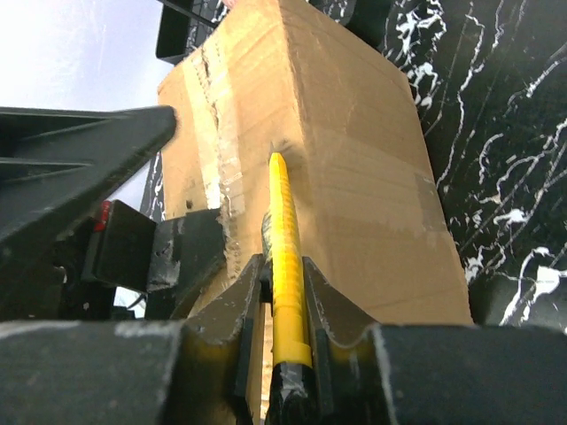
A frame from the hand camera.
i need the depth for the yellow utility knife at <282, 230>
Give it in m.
0.120 metres
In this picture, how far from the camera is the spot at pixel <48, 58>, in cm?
59.7 centimetres
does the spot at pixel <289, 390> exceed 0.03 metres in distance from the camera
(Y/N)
Y
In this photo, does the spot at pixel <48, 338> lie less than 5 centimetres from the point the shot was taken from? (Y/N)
Y
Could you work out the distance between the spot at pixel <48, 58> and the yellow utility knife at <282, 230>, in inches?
27.2 inches
